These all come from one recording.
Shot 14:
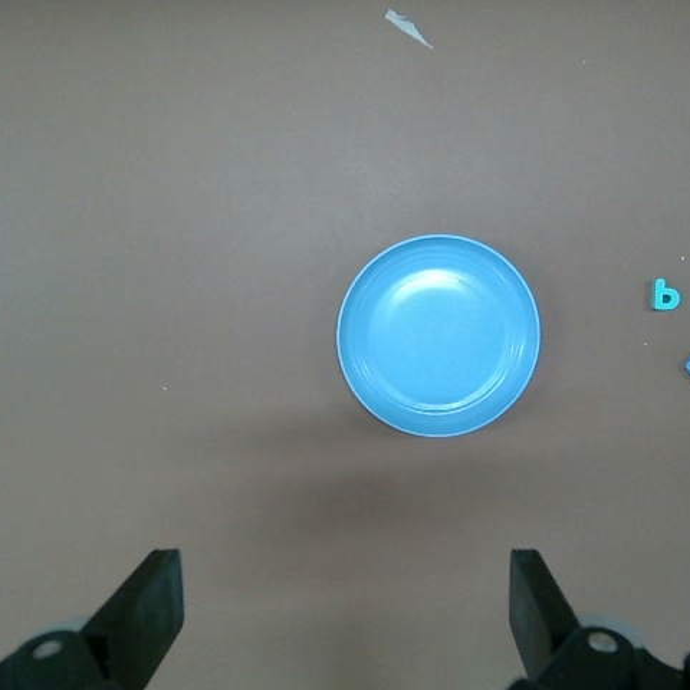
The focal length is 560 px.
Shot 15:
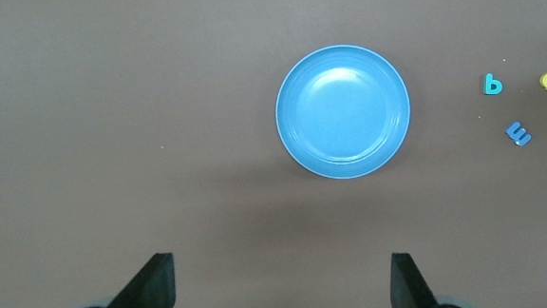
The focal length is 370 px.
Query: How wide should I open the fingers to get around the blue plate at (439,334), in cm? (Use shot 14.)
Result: roughly 19.8cm
